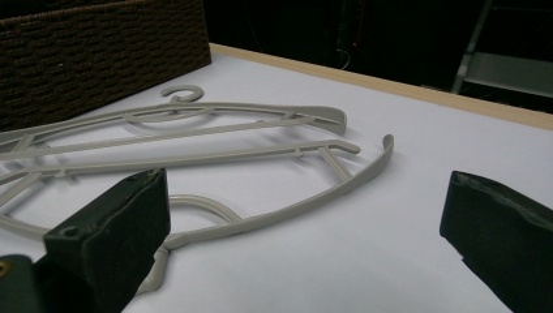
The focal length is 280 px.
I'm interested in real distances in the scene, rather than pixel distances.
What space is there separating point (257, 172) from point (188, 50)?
316 millimetres

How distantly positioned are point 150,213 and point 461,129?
1.167 feet

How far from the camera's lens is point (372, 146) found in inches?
12.13

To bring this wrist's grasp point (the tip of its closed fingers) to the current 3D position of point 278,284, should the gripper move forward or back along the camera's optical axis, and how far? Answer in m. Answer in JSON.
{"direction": "forward", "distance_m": 0.077}

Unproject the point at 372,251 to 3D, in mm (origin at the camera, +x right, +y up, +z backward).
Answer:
(70, -69, -206)

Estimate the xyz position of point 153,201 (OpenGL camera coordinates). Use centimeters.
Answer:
(-3.4, -1.2, -7.8)

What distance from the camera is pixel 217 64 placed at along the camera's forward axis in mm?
533

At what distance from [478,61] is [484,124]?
4.559 feet

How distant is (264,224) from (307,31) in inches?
54.92

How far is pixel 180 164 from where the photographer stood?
294 millimetres

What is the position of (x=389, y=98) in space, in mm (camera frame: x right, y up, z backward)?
(158, 81, -396)

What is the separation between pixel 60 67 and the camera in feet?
1.16

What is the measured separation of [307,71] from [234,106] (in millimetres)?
215

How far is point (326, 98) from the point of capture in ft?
1.33

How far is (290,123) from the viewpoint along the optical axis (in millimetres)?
333

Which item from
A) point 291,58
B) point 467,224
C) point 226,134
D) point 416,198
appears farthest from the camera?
point 291,58

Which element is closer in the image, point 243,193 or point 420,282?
point 420,282

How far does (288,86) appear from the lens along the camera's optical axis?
0.44m

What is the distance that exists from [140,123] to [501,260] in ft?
1.28

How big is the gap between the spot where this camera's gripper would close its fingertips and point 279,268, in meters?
0.11

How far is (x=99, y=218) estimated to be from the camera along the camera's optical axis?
0.06 meters

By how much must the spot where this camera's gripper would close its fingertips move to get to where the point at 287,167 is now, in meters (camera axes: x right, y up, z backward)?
(0.003, -0.005, -0.172)

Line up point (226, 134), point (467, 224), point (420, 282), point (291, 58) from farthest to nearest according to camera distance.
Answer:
1. point (291, 58)
2. point (226, 134)
3. point (420, 282)
4. point (467, 224)

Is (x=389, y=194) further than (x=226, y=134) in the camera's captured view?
No

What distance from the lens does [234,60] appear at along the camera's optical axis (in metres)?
0.55

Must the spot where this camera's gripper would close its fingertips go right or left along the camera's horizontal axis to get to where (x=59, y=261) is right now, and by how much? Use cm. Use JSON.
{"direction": "left", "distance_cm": 5.2}
